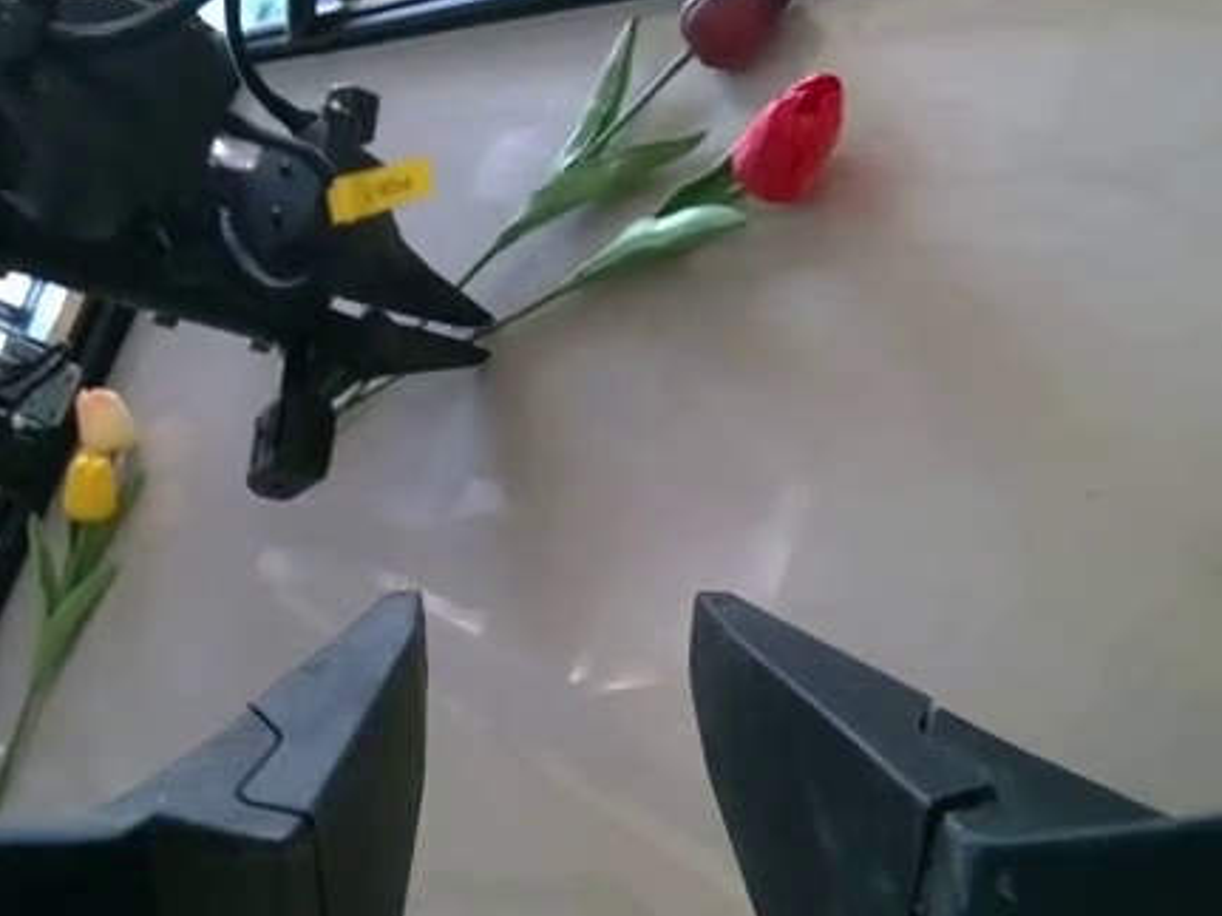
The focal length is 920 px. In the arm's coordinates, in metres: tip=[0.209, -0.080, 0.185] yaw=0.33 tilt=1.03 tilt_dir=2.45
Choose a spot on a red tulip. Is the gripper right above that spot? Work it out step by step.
Red tulip: at (786, 146)
Spot straight below the gripper: (1017, 788)
Offset right in the picture ≈ -0.016 m
Offset up in the picture ≈ 0.212 m
Picture right, in the arm's axes = (cos(yaw), sin(yaw)) = (cos(0.33), sin(0.33)) = (0.946, 0.324)
Picture up, in the arm's axes = (-sin(yaw), cos(yaw)) = (-0.324, 0.946)
Move = offset right × picture right + offset up × picture up = -0.016 × (0.946, 0.324) + 0.212 × (-0.324, 0.946) = (-0.084, 0.195) m
Target = tip + move = (0.209, -0.080) + (-0.084, 0.195) = (0.125, 0.115) m
Distance to move = √((-0.084)² + 0.195²) = 0.212 m
Lined up (within 0.02 m)? 0.212 ≥ 0.02, so no
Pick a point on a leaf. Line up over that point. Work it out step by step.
Leaf: at (616, 75)
Spot straight below the gripper: (1017, 788)
Offset right in the picture ≈ -0.093 m
Offset up in the picture ≈ 0.325 m
Picture right, in the arm's axes = (cos(yaw), sin(yaw)) = (cos(0.33), sin(0.33)) = (0.946, 0.324)
Picture up, in the arm's axes = (-sin(yaw), cos(yaw)) = (-0.324, 0.946)
Move = offset right × picture right + offset up × picture up = -0.093 × (0.946, 0.324) + 0.325 × (-0.324, 0.946) = (-0.193, 0.277) m
Target = tip + move = (0.209, -0.080) + (-0.193, 0.277) = (0.016, 0.197) m
Distance to move = √((-0.193)² + 0.277²) = 0.338 m
Lined up before the move (within 0.02 m)? 0.338 ≥ 0.02, so no
